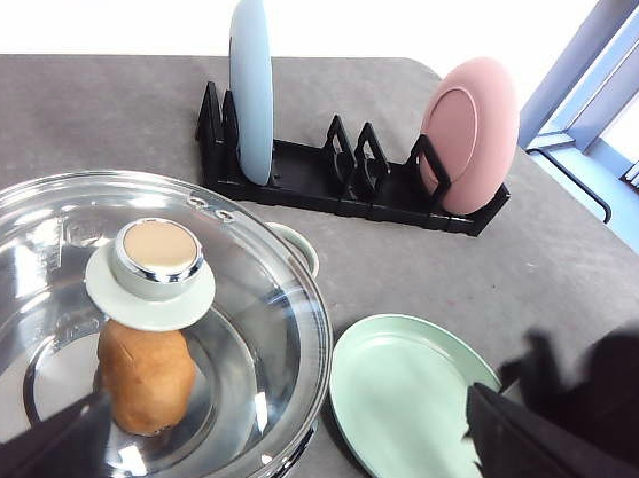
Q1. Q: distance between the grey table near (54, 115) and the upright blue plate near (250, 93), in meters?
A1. 0.270 meters

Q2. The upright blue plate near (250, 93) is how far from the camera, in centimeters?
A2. 51.3 centimeters

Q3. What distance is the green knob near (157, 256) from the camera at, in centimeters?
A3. 27.7 centimeters

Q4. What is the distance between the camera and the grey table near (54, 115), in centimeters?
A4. 62.7 centimeters

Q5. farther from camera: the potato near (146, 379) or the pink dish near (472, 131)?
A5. the pink dish

